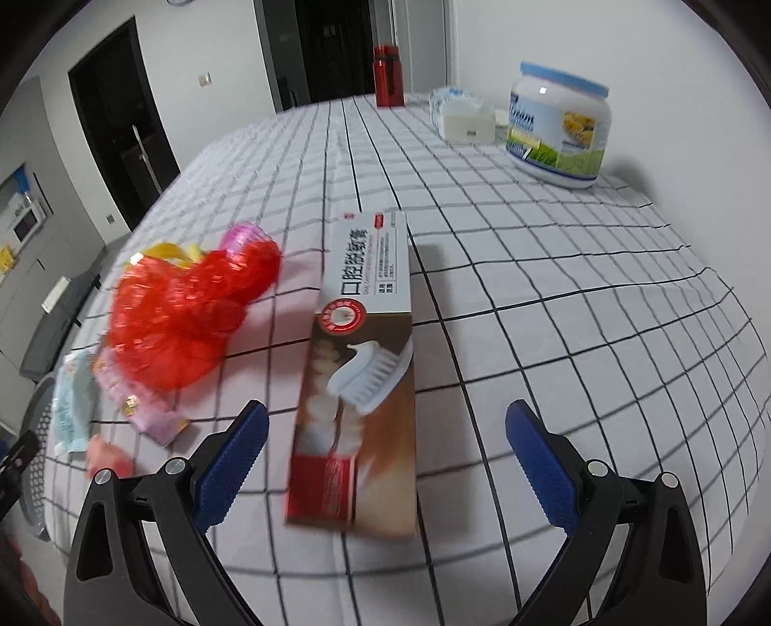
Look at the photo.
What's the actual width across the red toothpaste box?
The estimated width of the red toothpaste box is 5.1 centimeters.
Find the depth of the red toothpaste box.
The depth of the red toothpaste box is 10.8 centimeters.
